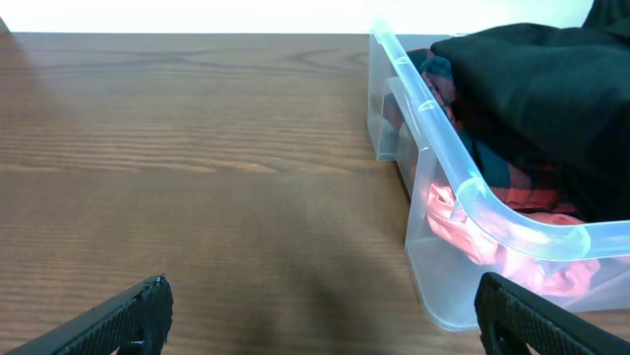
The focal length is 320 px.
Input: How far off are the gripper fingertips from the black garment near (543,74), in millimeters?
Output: 166
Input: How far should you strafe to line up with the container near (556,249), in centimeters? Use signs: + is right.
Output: 8.4
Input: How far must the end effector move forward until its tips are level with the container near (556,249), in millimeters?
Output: 18
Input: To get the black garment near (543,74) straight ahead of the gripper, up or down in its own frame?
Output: up
